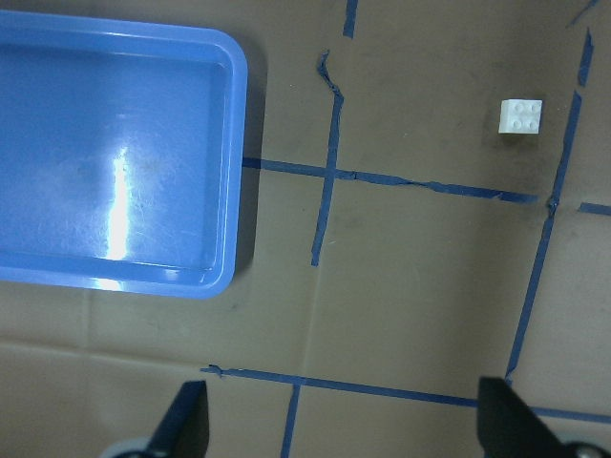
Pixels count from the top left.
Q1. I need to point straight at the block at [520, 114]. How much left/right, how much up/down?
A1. 7.7 in to the right / 5.7 in up

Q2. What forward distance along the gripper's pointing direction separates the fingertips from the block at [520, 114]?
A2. 11.2 in

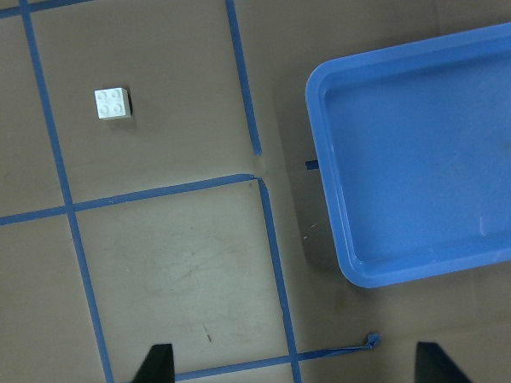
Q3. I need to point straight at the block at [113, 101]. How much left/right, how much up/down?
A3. 7.2 in to the left / 5.6 in up

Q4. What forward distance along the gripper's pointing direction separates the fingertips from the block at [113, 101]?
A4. 11.5 in

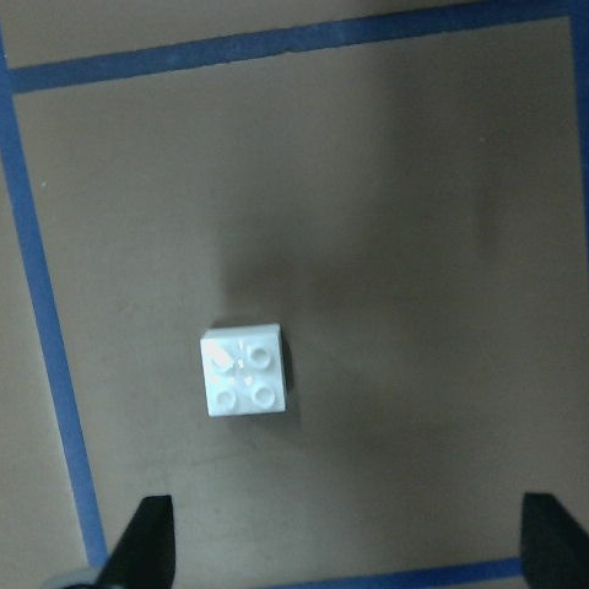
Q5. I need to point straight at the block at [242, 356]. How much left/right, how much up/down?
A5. 1.5 in to the left / 1.1 in up

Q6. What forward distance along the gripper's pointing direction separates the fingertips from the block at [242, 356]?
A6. 2.7 in

